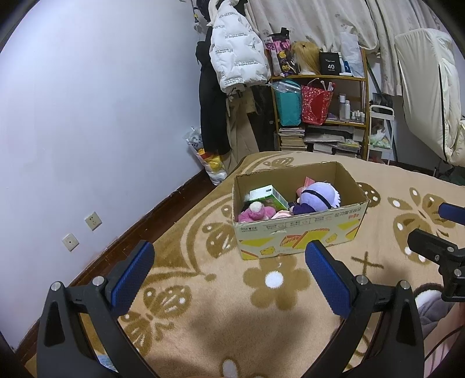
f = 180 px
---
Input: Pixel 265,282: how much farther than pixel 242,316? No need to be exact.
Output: The additional distance from the camera to pixel 265,282, beyond pixel 242,316, is 47 millimetres.
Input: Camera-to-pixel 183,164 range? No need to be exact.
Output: From the look of it, pixel 183,164 is 1330 millimetres from the camera.
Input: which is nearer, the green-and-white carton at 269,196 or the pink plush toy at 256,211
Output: Between the green-and-white carton at 269,196 and the pink plush toy at 256,211, the one that comes first in depth is the pink plush toy.
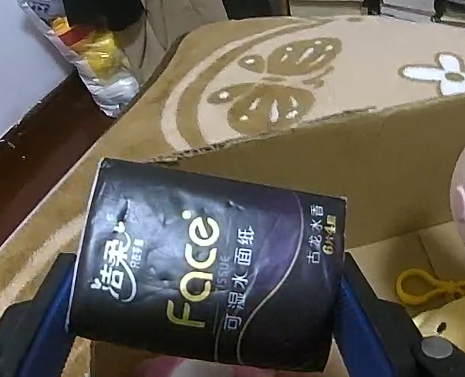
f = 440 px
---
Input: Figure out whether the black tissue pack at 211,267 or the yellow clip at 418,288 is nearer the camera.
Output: Out of the yellow clip at 418,288 and the black tissue pack at 211,267, closest to the camera is the black tissue pack.
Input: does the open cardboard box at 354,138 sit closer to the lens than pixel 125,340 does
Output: no
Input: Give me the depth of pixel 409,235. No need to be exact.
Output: Pixel 409,235 sits 274 millimetres from the camera.
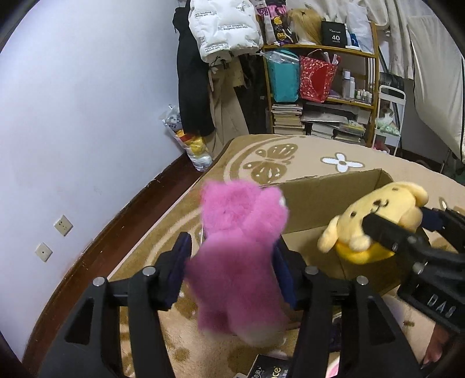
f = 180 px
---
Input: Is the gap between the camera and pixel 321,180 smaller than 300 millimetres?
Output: yes
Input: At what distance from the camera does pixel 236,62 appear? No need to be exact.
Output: From where the picture was taken, pixel 236,62 is about 870 millimetres away.
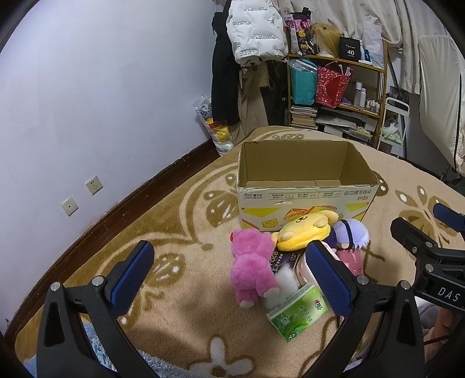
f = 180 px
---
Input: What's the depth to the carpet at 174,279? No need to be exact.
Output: Looking through the camera, the carpet at 174,279 is about 260 millimetres away.
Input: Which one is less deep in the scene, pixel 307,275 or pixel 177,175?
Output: Of pixel 307,275 and pixel 177,175, the lower depth value goes to pixel 307,275.
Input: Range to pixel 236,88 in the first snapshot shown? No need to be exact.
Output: Seen from the camera, pixel 236,88 in the first snapshot shown lies at a depth of 1007 millimetres.
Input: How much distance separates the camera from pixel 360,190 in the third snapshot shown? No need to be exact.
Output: Relative to the camera, pixel 360,190 in the third snapshot shown sits at a depth of 205 millimetres.
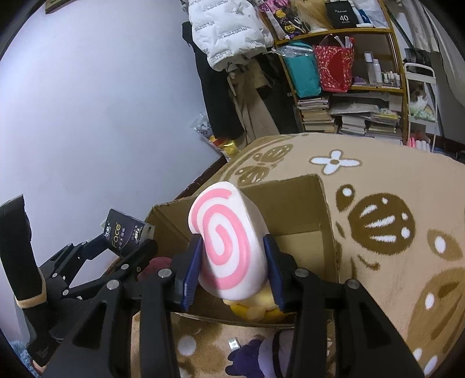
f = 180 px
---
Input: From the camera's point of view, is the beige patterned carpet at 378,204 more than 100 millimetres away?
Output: yes
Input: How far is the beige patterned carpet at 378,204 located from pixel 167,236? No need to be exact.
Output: Pixel 167,236 lies at a distance from the beige patterned carpet at 378,204 of about 353 millimetres.
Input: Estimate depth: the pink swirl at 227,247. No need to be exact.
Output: The photo places the pink swirl at 227,247 at a depth of 101 millimetres.
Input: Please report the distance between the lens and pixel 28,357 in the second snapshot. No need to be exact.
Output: Pixel 28,357 in the second snapshot is at a depth of 75 millimetres.
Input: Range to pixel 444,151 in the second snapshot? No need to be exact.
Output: Pixel 444,151 in the second snapshot sits 221 millimetres from the camera.
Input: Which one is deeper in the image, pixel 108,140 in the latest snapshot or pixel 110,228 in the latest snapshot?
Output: Looking at pixel 110,228 in the latest snapshot and pixel 108,140 in the latest snapshot, the one further back is pixel 108,140 in the latest snapshot.
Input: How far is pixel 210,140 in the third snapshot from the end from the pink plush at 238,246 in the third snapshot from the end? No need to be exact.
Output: Measured in 3D, the distance from pixel 210,140 in the third snapshot from the end to the pink plush at 238,246 in the third snapshot from the end is 1076 millimetres.
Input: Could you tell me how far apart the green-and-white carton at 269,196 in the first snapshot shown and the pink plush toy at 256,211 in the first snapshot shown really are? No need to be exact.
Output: The 3D distance between the green-and-white carton at 269,196 in the first snapshot shown and the pink plush toy at 256,211 in the first snapshot shown comes to 58 millimetres.
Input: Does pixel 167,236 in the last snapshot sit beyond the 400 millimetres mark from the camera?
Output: no
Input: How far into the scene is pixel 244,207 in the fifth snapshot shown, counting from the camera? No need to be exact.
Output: The camera sees pixel 244,207 in the fifth snapshot shown at a depth of 107 millimetres.
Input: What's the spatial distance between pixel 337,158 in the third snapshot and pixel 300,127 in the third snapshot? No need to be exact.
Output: A straight line from pixel 337,158 in the third snapshot to pixel 300,127 in the third snapshot would be 716 millimetres long.
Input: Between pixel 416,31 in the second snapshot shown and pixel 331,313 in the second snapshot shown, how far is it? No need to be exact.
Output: The actual distance between pixel 331,313 in the second snapshot shown and pixel 416,31 in the second snapshot shown is close to 482 millimetres.
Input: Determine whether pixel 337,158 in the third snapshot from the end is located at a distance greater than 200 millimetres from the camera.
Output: yes
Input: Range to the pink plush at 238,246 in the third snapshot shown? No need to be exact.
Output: Seen from the camera, the pink plush at 238,246 in the third snapshot shown lies at a depth of 85 millimetres.
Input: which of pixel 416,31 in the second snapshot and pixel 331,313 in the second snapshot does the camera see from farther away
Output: Ranking pixel 416,31 in the second snapshot and pixel 331,313 in the second snapshot by depth, the farther comes out as pixel 416,31 in the second snapshot.
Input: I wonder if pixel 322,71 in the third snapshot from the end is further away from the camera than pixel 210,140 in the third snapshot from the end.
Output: no
